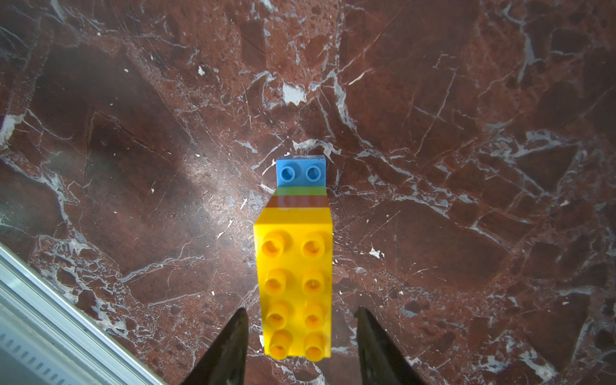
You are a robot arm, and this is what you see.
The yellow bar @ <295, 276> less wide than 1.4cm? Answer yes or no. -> no
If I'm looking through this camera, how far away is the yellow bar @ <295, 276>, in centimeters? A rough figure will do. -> 9cm
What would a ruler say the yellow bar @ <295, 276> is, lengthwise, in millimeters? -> 63mm
